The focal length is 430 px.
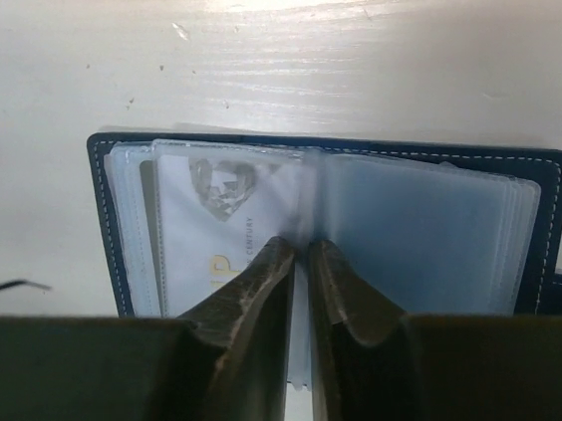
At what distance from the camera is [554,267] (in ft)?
0.444

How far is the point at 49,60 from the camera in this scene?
0.158 meters

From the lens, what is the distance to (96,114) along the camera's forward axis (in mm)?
161

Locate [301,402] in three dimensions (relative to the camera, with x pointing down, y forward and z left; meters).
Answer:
(0.083, 0.187, -0.009)

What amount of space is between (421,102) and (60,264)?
0.163m

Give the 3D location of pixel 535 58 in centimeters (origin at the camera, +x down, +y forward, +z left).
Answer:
(-4.4, 11.8, -7.4)

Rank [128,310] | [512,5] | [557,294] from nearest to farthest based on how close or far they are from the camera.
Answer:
[512,5] → [557,294] → [128,310]

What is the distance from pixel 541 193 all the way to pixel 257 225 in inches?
3.70

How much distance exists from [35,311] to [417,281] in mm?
173

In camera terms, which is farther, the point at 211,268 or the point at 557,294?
the point at 211,268

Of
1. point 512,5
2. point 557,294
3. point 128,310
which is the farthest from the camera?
point 128,310

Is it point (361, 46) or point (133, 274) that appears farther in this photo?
point (133, 274)

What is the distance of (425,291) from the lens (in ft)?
0.489

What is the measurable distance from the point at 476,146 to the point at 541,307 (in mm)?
61

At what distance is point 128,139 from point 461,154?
0.385 ft

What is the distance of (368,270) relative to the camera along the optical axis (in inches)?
5.96

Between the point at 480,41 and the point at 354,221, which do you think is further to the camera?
the point at 354,221

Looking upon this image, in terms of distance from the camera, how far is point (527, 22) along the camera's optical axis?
0.115 meters

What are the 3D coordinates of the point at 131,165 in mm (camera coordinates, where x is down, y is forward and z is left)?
(-17, 162, 55)

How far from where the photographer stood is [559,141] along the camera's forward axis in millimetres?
124

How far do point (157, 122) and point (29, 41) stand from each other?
55 millimetres

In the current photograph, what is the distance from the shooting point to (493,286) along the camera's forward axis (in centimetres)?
14.2

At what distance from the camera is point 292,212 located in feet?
0.491
